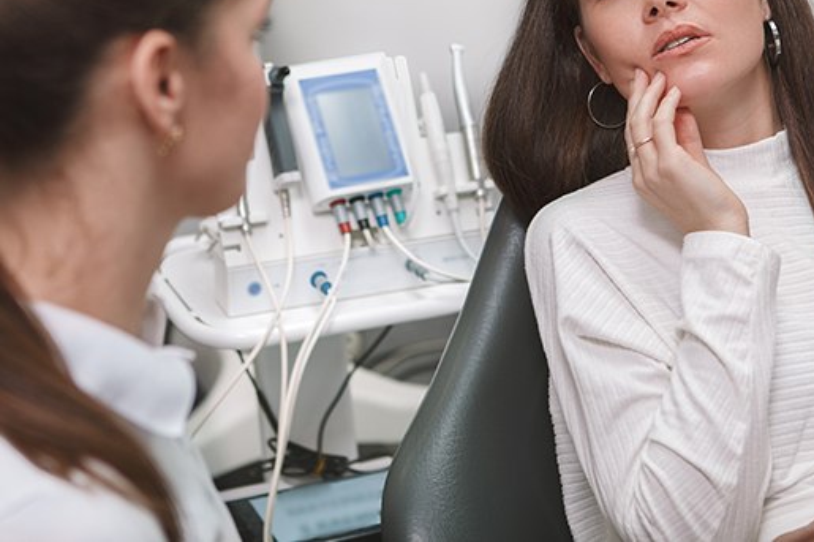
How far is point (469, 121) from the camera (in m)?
2.02
